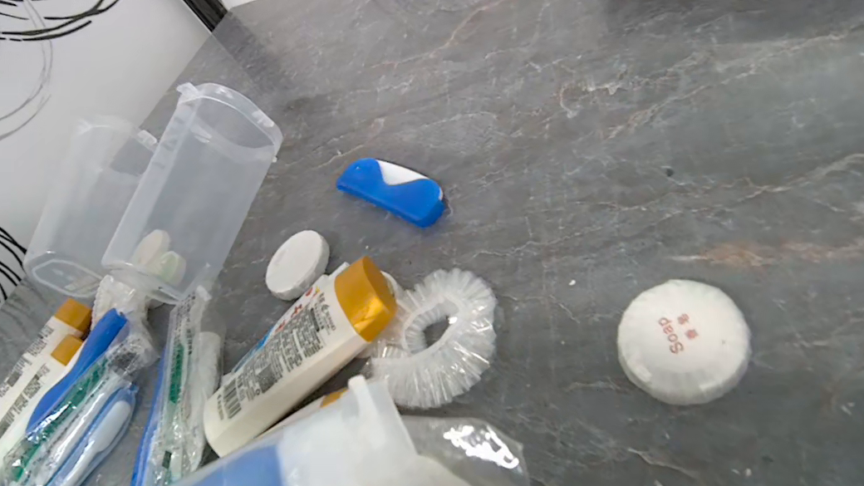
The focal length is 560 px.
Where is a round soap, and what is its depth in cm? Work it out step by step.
Pixel: (684, 327)
Edge pixels: (683, 280), (683, 404)
Size in the image = 404 − 280 = 124 px
True size ≈ 4.4 cm
Distance = focal length × true size / size in the image = 560 × 4.4 / 124 = 19.9 cm
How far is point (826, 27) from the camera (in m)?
0.264
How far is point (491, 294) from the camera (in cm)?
26.3
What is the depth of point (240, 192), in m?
0.424
